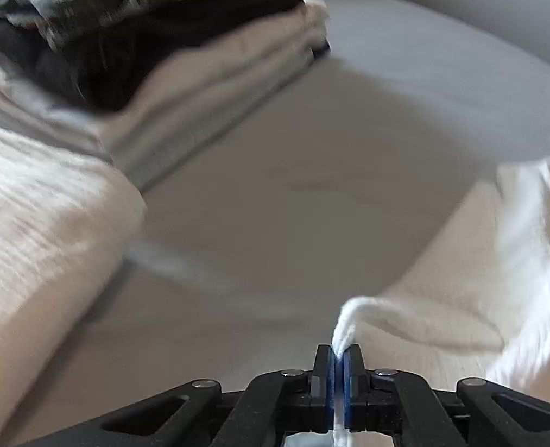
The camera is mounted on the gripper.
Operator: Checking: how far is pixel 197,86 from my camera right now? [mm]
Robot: Approx. 266 mm.
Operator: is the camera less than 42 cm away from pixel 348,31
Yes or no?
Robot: No.
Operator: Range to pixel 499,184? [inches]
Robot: Approx. 13.4 in.
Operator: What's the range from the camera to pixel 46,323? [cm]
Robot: Approx. 15.4 cm.
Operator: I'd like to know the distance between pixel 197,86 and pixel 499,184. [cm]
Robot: Approx. 28.2 cm.
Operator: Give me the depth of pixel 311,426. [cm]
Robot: Approx. 9.3 cm.
